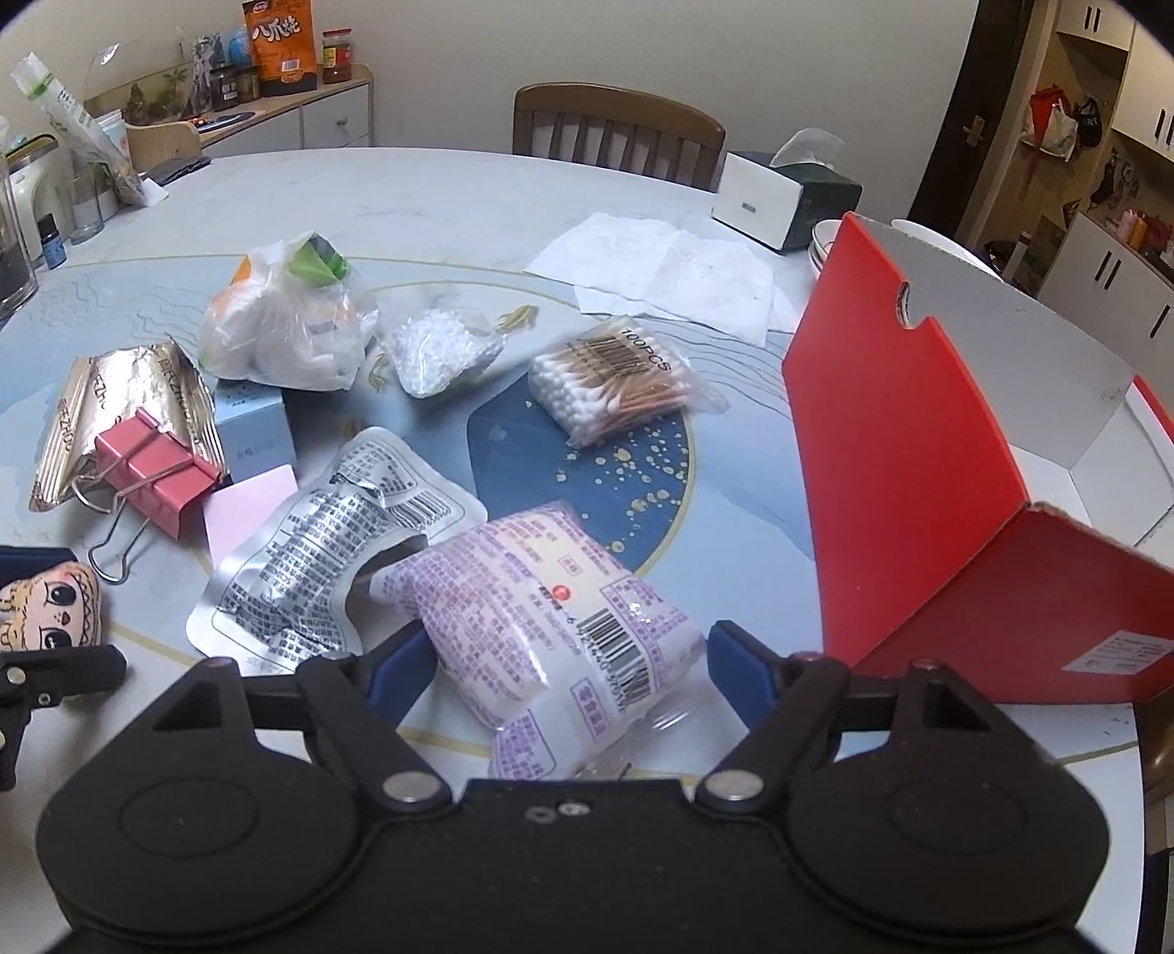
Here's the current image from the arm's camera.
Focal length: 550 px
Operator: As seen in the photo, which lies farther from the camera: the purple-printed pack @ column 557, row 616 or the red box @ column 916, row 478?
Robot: the red box
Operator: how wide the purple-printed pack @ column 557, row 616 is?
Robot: 5.4 cm
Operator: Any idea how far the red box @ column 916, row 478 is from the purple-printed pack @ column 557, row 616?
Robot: 12.2 cm
